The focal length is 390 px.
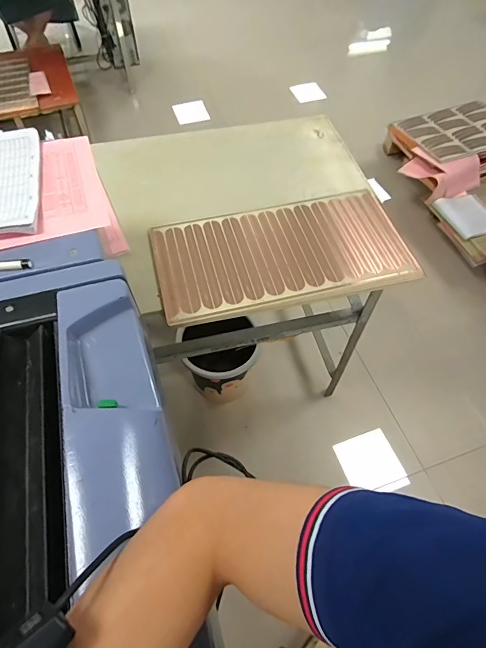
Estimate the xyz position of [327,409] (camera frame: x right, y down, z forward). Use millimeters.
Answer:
(303, 307, 1400)

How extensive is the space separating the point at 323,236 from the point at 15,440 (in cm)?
64.1

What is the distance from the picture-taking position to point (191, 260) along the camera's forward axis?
0.757 metres

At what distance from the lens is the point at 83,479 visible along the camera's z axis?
0.343m

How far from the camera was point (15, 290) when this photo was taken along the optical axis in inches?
17.21

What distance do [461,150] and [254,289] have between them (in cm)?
160.1

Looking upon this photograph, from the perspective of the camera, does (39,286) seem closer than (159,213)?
Yes

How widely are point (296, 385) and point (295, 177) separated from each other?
0.751 meters

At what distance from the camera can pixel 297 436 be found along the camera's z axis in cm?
135.9

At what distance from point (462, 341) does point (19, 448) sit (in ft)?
6.478

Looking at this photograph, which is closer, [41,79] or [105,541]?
[105,541]

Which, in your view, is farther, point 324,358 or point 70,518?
point 324,358

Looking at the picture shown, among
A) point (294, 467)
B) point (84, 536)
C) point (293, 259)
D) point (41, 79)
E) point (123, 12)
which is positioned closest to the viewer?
point (84, 536)

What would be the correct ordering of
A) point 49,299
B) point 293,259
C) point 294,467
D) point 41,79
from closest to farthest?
point 49,299 < point 293,259 < point 294,467 < point 41,79

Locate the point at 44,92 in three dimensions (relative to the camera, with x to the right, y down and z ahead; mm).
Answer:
(-966, -1124, 1893)

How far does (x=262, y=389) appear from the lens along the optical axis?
4.491 ft

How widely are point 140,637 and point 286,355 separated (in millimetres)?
1204

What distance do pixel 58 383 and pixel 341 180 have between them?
76.6 cm

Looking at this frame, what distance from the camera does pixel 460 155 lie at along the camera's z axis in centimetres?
177.6

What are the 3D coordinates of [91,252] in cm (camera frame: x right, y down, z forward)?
(-18.4, -8.7, 47.0)

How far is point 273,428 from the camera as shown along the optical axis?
1.345 m

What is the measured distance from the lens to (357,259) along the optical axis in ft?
2.533

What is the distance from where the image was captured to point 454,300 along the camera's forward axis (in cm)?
182.0
